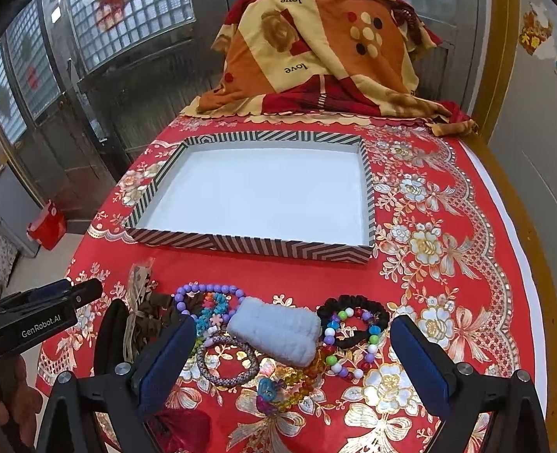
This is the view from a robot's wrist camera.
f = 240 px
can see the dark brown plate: No
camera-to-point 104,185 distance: 1188 mm
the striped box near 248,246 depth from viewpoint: 267 mm
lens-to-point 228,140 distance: 423 mm
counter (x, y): 462,246
